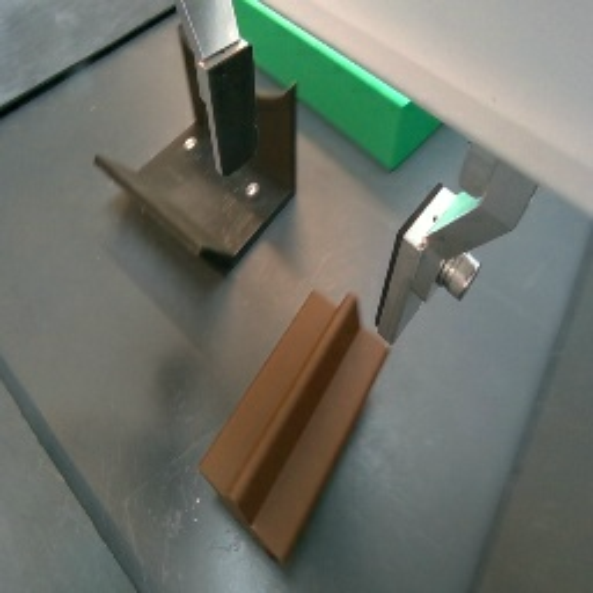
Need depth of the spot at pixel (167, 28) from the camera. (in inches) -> 17.6 inches.
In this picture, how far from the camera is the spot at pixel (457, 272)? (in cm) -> 10.9 centimeters.
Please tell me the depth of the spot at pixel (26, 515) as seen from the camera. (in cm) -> 17.3 centimeters.
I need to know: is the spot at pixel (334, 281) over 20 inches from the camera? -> No.
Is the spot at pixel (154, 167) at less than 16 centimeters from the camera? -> No.
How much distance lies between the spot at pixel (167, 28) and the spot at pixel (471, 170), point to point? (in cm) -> 46.6 centimeters.
